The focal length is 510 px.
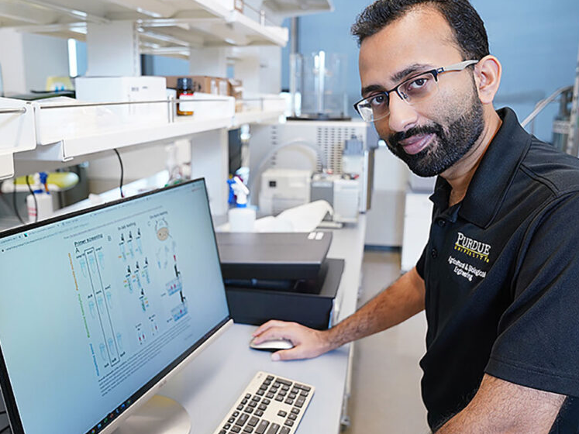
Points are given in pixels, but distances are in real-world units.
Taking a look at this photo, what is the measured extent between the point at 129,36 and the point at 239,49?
1106 mm

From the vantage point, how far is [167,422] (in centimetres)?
93

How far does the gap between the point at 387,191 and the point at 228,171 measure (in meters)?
2.02

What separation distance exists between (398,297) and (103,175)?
381 centimetres

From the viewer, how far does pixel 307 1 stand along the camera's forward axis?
283cm

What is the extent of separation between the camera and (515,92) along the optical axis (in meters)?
4.19

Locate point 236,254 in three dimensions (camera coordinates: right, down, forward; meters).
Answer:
(-0.14, 0.10, 1.37)

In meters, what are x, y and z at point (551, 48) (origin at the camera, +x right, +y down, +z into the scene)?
(2.11, -1.36, 4.08)

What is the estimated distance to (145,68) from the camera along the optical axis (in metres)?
4.70

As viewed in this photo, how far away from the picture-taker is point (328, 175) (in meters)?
2.53

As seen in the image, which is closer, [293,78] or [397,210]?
[293,78]

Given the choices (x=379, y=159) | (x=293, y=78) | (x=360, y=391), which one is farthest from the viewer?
(x=379, y=159)

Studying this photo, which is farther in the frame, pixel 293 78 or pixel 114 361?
pixel 293 78

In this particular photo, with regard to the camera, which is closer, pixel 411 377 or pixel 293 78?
pixel 411 377

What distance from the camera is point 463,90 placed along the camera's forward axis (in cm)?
97

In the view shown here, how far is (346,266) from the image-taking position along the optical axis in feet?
6.18

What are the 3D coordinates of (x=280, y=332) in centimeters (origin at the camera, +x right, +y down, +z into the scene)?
(-2, 28, 121)

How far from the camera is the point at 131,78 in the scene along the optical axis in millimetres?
1158

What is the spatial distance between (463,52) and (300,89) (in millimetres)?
2641

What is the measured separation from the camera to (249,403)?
97 cm

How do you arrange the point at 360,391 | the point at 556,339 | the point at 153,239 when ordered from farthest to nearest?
1. the point at 360,391
2. the point at 153,239
3. the point at 556,339

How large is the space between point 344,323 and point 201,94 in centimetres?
82

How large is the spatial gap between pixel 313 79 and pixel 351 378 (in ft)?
6.71
